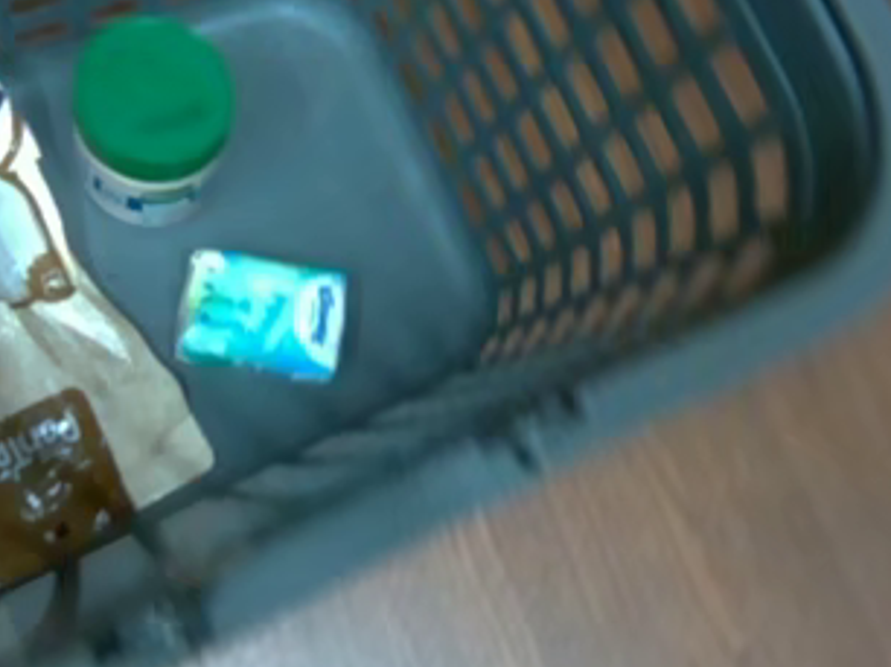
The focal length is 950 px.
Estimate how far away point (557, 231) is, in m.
0.433
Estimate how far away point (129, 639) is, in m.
0.196
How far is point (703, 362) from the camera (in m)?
0.247
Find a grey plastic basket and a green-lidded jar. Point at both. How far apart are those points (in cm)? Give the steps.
Grey plastic basket: pixel (577, 68), depth ≈ 38.2 cm
Green-lidded jar: pixel (149, 106), depth ≈ 39.0 cm
Difference in the image plane ≈ 17.6 cm
Depth difference = 39.0 - 38.2 = 0.8 cm
Total distance = √(difference in the image plane² + depth difference²) = √(17.6² + 0.8²) = 17.6 cm
